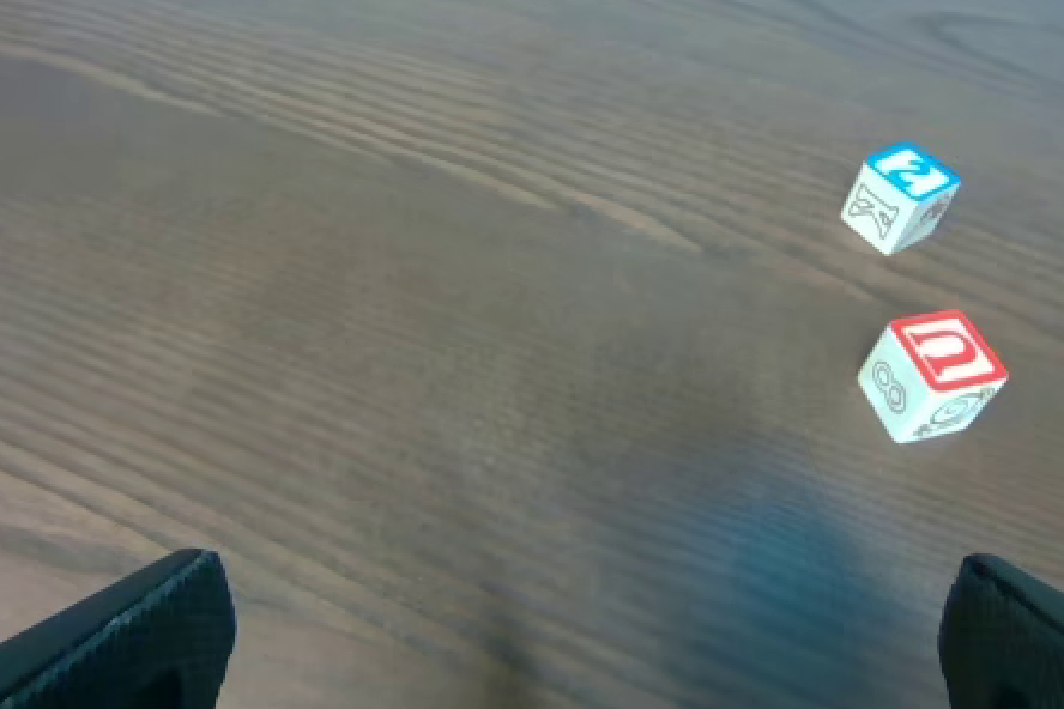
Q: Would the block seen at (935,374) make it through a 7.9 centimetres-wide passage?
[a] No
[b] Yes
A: b
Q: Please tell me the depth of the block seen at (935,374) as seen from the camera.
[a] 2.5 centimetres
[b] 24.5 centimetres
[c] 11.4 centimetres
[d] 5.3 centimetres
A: b
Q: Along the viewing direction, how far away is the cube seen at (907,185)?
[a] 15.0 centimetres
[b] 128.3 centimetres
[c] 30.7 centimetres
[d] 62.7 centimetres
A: c
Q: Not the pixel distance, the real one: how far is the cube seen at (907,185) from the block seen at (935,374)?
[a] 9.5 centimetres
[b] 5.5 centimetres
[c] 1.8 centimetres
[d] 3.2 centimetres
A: a
